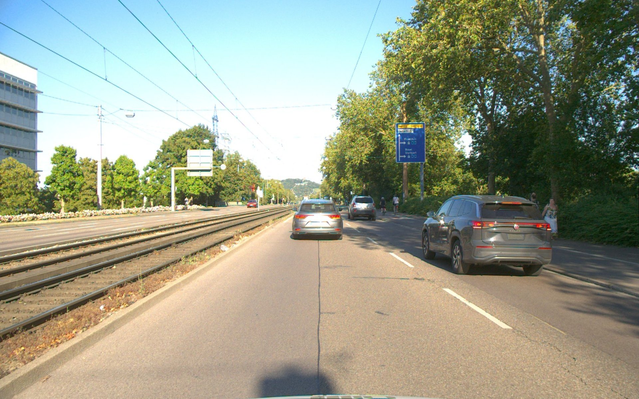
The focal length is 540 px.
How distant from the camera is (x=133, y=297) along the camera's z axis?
7693 millimetres

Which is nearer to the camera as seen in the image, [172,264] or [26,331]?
[26,331]

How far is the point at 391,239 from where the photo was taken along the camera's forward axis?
2022cm

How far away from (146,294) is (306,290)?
251 centimetres

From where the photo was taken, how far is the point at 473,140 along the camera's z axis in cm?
3772

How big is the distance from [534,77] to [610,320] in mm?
25848

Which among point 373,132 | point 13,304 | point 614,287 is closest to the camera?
point 13,304

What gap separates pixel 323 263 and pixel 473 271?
11.8ft

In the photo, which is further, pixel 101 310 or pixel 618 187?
pixel 618 187

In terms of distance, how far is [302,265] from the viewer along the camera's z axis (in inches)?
478

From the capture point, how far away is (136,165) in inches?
2617

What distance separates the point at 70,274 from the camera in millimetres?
11064

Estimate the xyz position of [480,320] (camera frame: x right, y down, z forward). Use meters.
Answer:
(2.00, 1.53, 6.91)

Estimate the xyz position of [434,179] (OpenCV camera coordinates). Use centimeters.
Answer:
(1315, -198, 6422)

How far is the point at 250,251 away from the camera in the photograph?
585 inches

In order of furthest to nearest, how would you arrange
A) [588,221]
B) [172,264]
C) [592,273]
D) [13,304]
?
[588,221] > [172,264] > [592,273] > [13,304]

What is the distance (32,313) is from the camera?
25.9ft

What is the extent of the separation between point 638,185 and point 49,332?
20195 millimetres

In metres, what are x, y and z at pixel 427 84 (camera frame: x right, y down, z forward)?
(4.54, -4.70, 23.75)

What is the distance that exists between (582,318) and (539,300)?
1.21 metres

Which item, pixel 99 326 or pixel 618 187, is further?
pixel 618 187

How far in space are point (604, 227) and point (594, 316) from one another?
38.2 ft

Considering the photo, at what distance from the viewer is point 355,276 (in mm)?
10441
